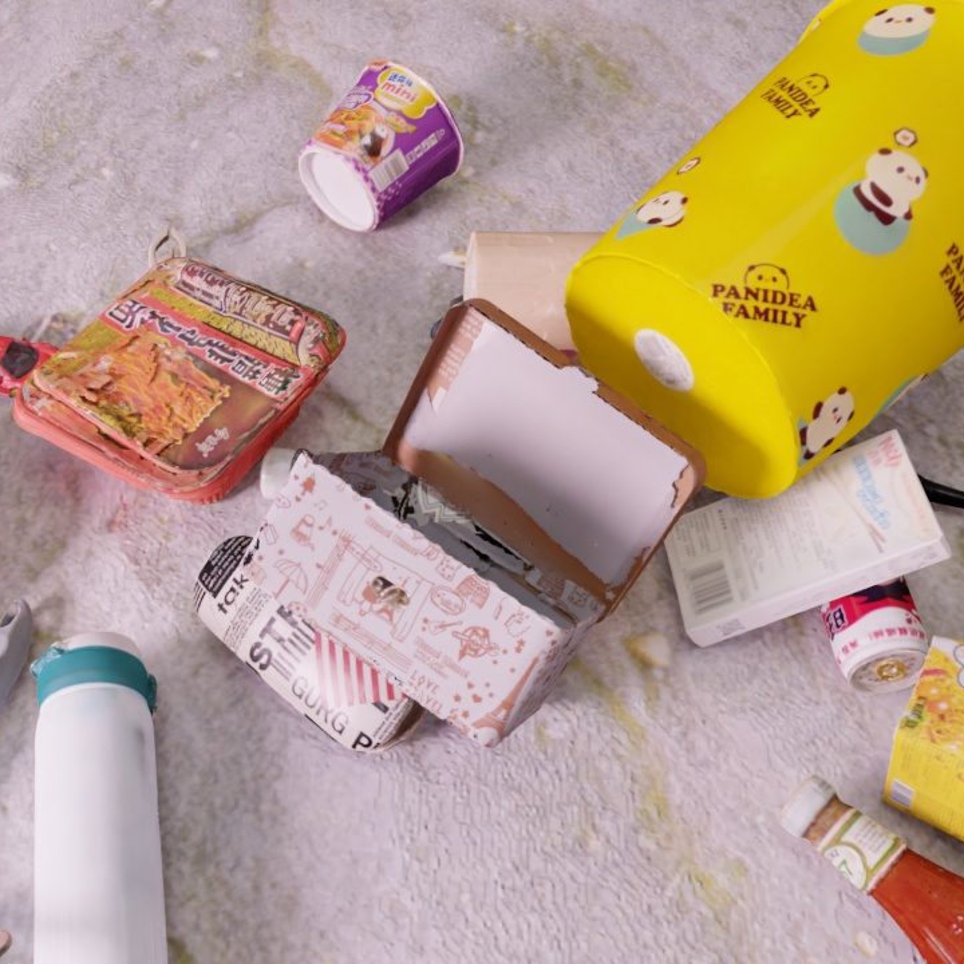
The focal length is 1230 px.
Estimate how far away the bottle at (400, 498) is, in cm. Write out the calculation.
Endpoints: (257, 486), (520, 555)
True size: about 17.9 cm
Apparent size = sqrt((520 - 257)^2 + (555 - 486)^2) = 272 px
Depth = focal length * true size / apparent size = 1230 * 17.9 / 272 = 80.9 cm
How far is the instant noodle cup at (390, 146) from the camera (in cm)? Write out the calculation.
Endpoints: (435, 90), (332, 221)
True size: about 13.4 cm
Apparent size = sqrt((435 - 332)^2 + (221 - 90)^2) = 167 px
Depth = focal length * true size / apparent size = 1230 * 13.4 / 167 = 98.7 cm
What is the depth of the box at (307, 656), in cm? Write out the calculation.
Endpoints: (208, 557), (394, 744)
True size: about 15.8 cm
Apparent size = sqrt((394 - 208)^2 + (744 - 557)^2) = 264 px
Depth = focal length * true size / apparent size = 1230 * 15.8 / 264 = 73.6 cm
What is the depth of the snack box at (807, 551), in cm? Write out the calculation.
Endpoints: (676, 591), (925, 491)
True size: about 16.2 cm
Apparent size = sqrt((925 - 676)^2 + (591 - 491)^2) = 268 px
Depth = focal length * true size / apparent size = 1230 * 16.2 / 268 = 74.4 cm
